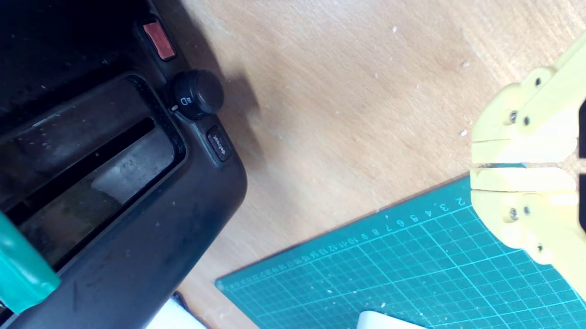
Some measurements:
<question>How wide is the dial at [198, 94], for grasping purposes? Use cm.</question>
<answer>Approximately 4.1 centimetres.</answer>
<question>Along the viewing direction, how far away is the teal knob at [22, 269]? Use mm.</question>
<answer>That's 139 millimetres.</answer>
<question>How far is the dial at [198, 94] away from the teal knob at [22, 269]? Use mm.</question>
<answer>About 156 millimetres apart.</answer>
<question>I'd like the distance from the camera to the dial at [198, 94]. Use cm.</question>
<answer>25.3 centimetres or so.</answer>
